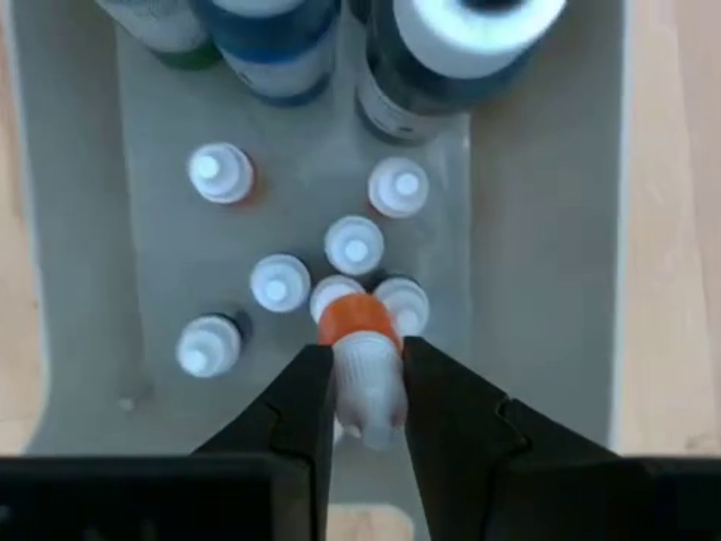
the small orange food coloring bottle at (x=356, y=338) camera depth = 4.1 inches
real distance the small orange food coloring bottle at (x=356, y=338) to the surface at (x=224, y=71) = 4.5 inches
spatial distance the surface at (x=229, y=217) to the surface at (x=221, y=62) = 2.1 inches
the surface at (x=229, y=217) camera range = 6.8 inches
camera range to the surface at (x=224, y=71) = 6.5 inches
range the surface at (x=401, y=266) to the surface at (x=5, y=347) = 6.0 inches
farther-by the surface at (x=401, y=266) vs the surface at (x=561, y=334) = 2.0 inches
